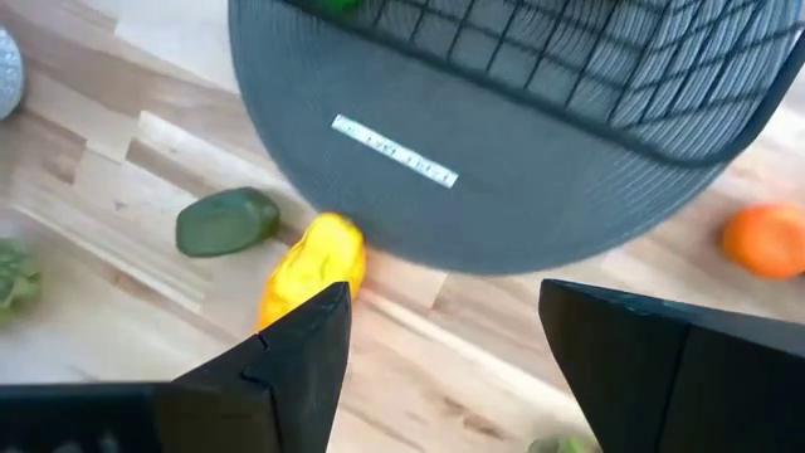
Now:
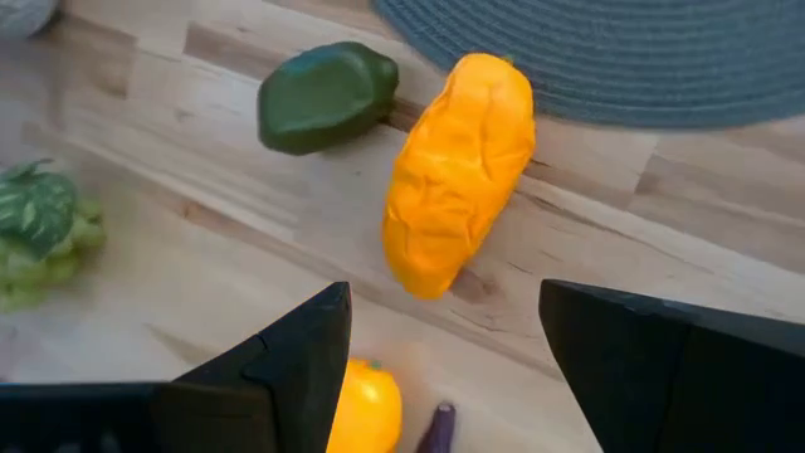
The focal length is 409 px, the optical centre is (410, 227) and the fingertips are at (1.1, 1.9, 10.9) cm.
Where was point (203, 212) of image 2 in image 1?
[130, 281]
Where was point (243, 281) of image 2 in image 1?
[156, 337]
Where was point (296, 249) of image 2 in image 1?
[200, 318]
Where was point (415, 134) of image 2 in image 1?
[280, 264]
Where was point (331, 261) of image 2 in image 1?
[226, 329]
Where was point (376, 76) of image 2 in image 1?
[263, 216]
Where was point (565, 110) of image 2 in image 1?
[390, 248]
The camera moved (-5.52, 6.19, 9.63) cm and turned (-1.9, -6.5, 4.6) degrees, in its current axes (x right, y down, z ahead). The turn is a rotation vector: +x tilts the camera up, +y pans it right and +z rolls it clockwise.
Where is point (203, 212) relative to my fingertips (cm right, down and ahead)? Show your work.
Same point in image 1: (130, 281)
Lens distortion: small
Without the rotation = (130, 281) rotated by (1.9, 6.5, -4.6) degrees = (199, 283)
Shift in y = 283 - 212 = 71 px
Pixels from centre = 283 - 227 = 56 px
Depth = (focal length · move down - pixels from centre · move ahead) / shift = (409 · 6.19 - 56 · 9.63) / 71 = (2531.71 - 539.28) / 71 = 1992.43 / 71 = 28.1 cm
Right of the camera = (x - centre x) · depth / focal length = (203 - 410) · 28.1 / 409 = -14.2 cm
Down from the camera = (y - centre y) · depth / focal length = (212 - 227) · 28.1 / 409 = -1.0 cm
From the fingertips = (right, down, depth) - fingertips = (-14.2, -1.0, 28.1) - (1.1, 1.9, 10.9) = (-15.3, -2.9, 17.2) cm
Between the fingers? no
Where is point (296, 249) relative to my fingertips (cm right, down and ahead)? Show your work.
Same point in image 1: (200, 318)
Lens distortion: small
Without the rotation = (200, 318) rotated by (1.9, 6.5, -4.6) degrees = (264, 314)
Shift in y = 314 - 249 = 65 px
Pixels from centre = 314 - 227 = 87 px
Depth = (focal length · move down - pixels from centre · move ahead) / shift = (409 · 6.19 - 87 · 9.63) / 65 = (2531.71 - 837.81) / 65 = 1693.9 / 65 = 26.1 cm
Right of the camera = (x - centre x) · depth / focal length = (296 - 410) · 26.1 / 409 = -7.3 cm
Down from the camera = (y - centre y) · depth / focal length = (249 - 227) · 26.1 / 409 = 1.4 cm
From the fingertips = (right, down, depth) - fingertips = (-7.3, 1.4, 26.1) - (1.1, 1.9, 10.9) = (-8.4, -0.5, 15.2) cm
Between the fingers? no
